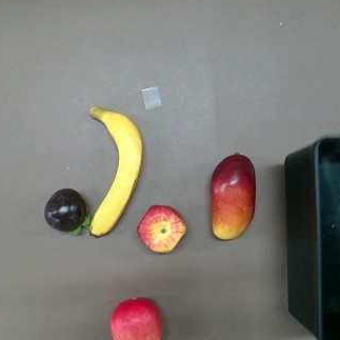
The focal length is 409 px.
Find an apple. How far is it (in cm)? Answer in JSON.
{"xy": [161, 230], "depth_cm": 56.3}
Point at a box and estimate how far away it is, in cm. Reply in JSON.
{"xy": [303, 237], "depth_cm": 52.3}
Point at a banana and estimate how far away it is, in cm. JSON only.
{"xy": [121, 170], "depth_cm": 58.3}
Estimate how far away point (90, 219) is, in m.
0.611
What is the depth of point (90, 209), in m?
0.625
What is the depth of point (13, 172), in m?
0.620
